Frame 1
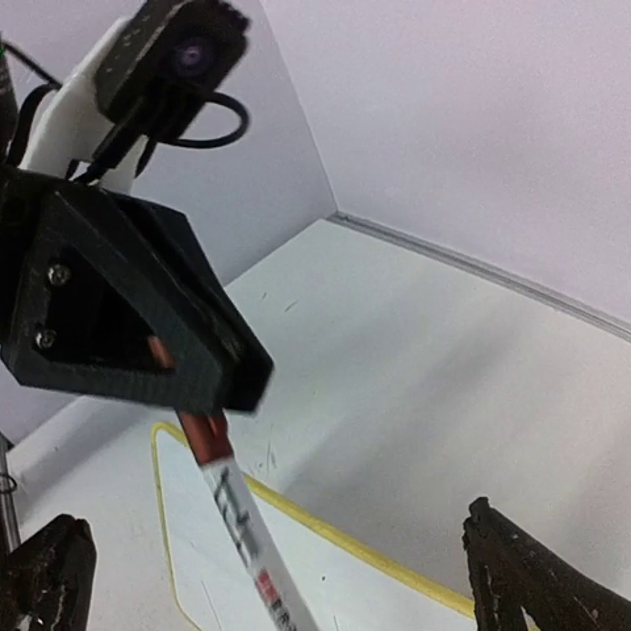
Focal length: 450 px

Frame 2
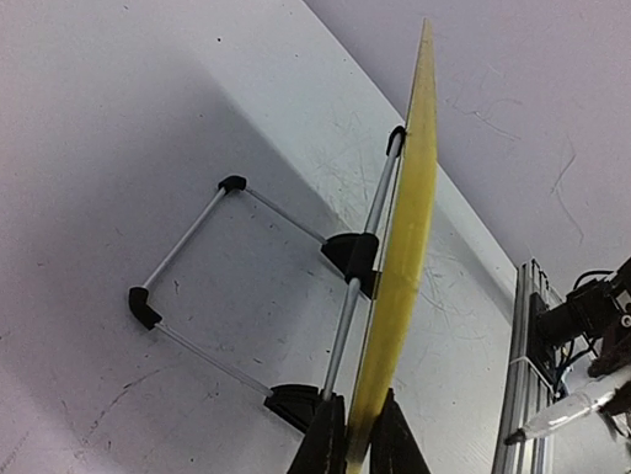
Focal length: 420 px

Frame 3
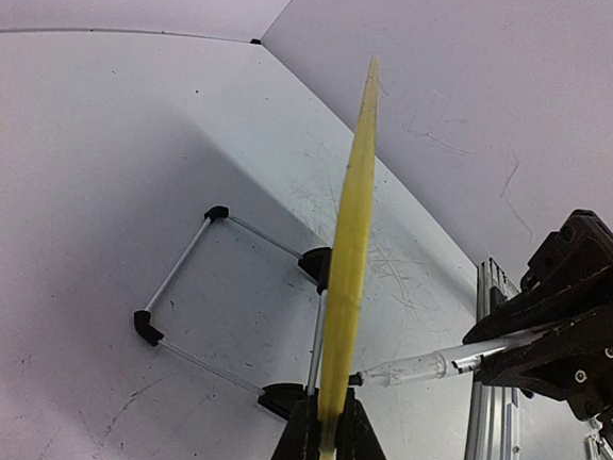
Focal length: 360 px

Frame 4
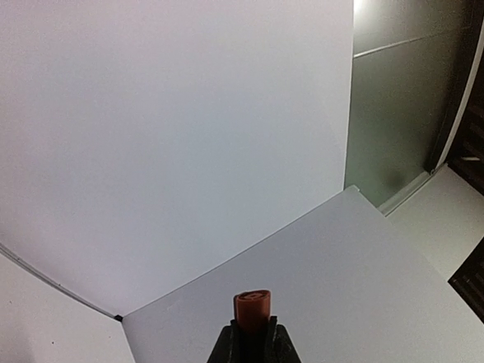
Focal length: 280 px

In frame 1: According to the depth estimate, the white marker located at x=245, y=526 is 114 mm from the camera.
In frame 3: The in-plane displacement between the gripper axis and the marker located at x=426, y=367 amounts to 30 mm right and 1 mm up.
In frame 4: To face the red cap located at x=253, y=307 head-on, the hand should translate 1 mm left and 15 mm up.
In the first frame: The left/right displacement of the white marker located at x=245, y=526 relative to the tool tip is 10 mm left.
